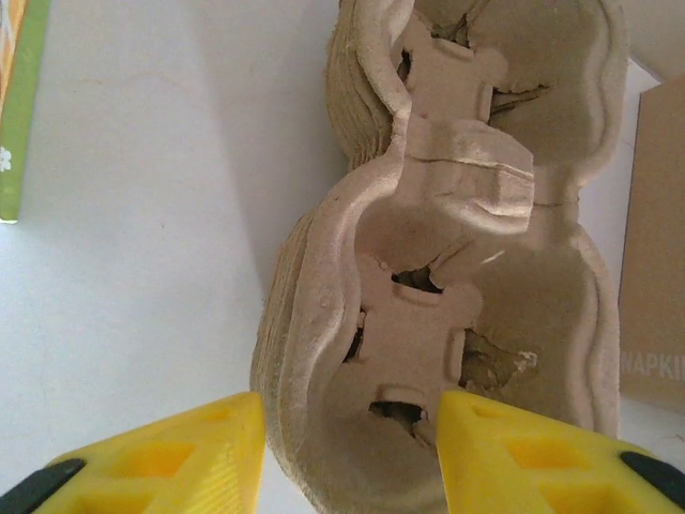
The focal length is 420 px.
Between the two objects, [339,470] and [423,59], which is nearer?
[339,470]

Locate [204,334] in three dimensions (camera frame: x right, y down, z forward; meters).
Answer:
(-0.056, 0.031, 0.169)

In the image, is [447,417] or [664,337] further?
[664,337]

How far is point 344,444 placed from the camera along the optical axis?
0.113 metres

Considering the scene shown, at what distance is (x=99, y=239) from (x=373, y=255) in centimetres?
10.4

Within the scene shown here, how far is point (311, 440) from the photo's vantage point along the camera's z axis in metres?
0.099

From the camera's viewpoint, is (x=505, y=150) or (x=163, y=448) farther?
(x=505, y=150)

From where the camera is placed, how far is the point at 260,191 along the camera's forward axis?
0.184 m

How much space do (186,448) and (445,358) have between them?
0.361ft

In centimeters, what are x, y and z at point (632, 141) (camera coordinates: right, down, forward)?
(19.4, -7.7, 27.9)

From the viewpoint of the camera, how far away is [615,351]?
0.431 feet

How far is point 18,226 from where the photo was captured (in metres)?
0.150

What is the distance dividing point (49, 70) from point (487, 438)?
193 mm

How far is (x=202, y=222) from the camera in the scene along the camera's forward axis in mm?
174

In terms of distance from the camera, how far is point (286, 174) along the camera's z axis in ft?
0.621

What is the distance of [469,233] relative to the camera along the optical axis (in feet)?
0.450

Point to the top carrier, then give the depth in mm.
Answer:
(450, 268), 158 mm

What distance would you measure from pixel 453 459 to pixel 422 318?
8.0 centimetres
